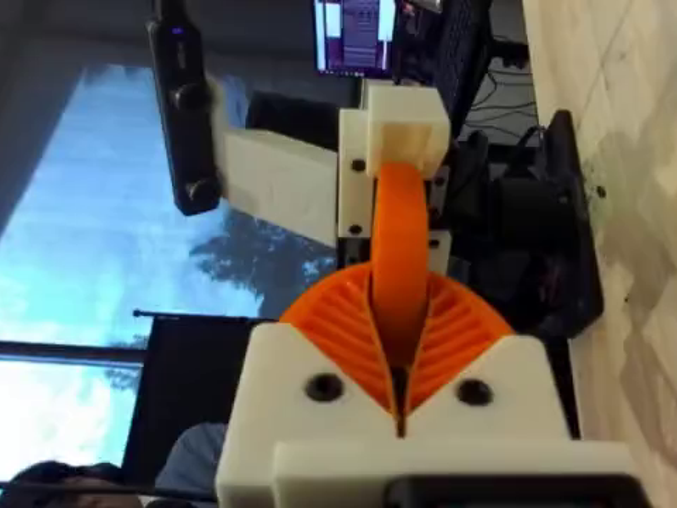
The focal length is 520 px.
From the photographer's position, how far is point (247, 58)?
9.640ft

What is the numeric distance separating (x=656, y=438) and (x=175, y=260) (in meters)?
2.487

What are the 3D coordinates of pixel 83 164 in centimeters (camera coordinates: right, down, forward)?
(-128.1, -45.5, 273.4)

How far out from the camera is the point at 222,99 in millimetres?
322

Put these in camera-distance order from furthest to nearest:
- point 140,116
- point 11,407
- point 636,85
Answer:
point 140,116, point 11,407, point 636,85

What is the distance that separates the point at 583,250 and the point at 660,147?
4.13 inches

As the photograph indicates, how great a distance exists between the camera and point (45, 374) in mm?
2411

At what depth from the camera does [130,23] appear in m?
3.007

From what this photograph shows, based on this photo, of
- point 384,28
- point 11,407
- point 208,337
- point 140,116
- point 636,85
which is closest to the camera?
point 636,85

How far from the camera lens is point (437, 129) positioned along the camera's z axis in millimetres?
206

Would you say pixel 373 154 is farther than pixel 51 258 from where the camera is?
No

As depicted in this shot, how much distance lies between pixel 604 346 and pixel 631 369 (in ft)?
0.133

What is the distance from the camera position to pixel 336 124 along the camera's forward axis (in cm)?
34.7

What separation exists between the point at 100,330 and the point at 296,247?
0.963m

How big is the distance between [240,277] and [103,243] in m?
0.676

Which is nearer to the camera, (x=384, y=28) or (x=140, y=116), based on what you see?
(x=384, y=28)

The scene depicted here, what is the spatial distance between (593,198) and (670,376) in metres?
0.163

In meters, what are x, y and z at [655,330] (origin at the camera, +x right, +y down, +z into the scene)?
(0.190, 0.047, 0.295)

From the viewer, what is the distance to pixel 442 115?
211 millimetres

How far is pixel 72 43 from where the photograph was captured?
2960 millimetres

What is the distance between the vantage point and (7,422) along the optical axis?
2.353 m

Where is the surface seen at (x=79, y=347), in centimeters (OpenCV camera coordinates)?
(-115.2, 42.0, 243.2)

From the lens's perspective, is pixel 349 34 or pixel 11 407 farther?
pixel 11 407
